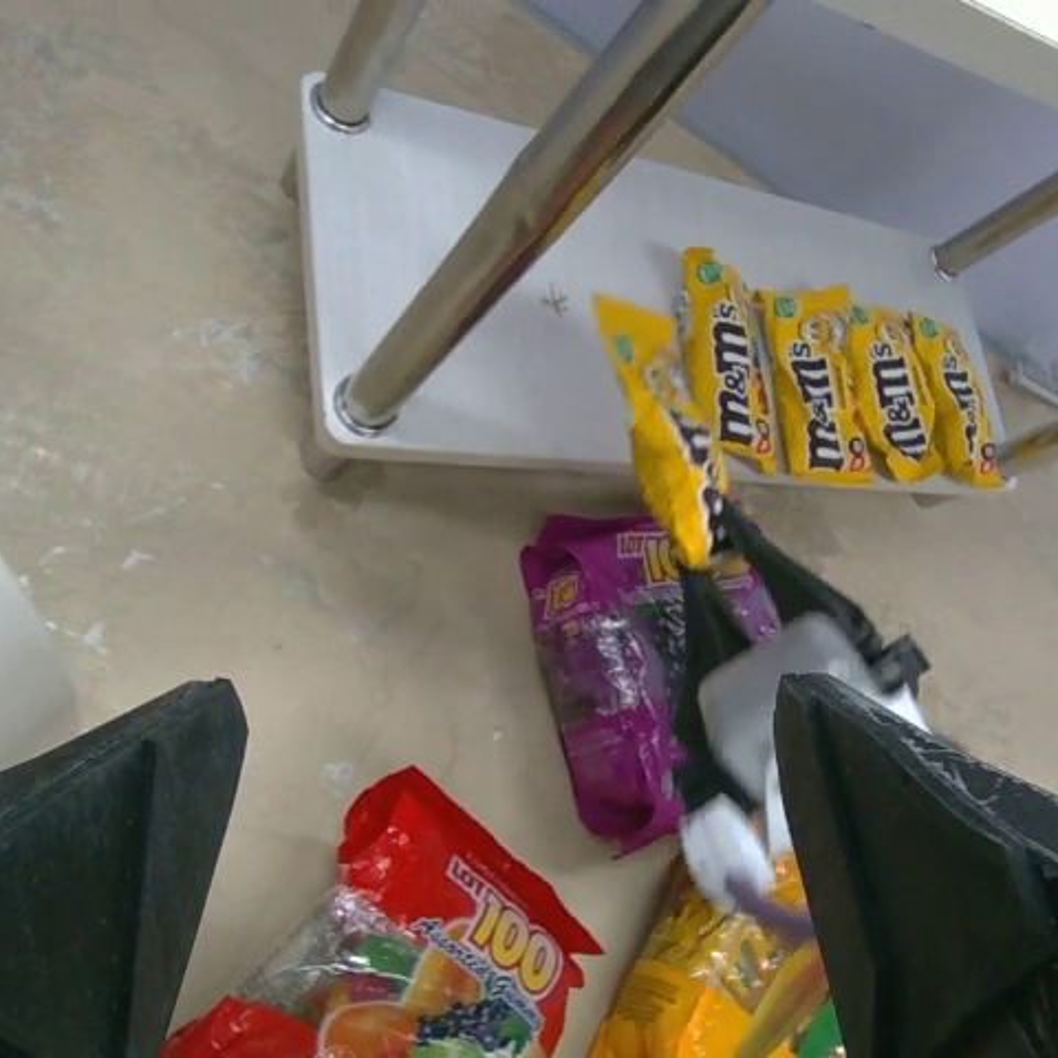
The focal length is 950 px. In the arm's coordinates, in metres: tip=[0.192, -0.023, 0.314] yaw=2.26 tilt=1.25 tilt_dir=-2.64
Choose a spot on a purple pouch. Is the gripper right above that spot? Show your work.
Purple pouch: at (609, 662)
Where the gripper would land: (182, 822)
Error right in the image ≈ 0.179 m
Error up in the image ≈ 0.078 m
Image right, in the arm's axes = (cos(yaw), sin(yaw)) = (cos(2.26), sin(2.26)) = (-0.636, 0.772)
Image up, in the arm's axes = (-sin(yaw), cos(yaw)) = (-0.772, -0.636)
Move = error right × image right + error up × image up = 0.179 × (-0.636, 0.772) + 0.078 × (-0.772, -0.636) = (-0.174, 0.089) m
Goal = tip + move = (0.192, -0.023) + (-0.174, 0.089) = (0.018, 0.066) m
Distance to move = √((-0.174)² + 0.089²) = 0.195 m
Lined up (within 0.02 m)? 0.195 ≥ 0.02, so no
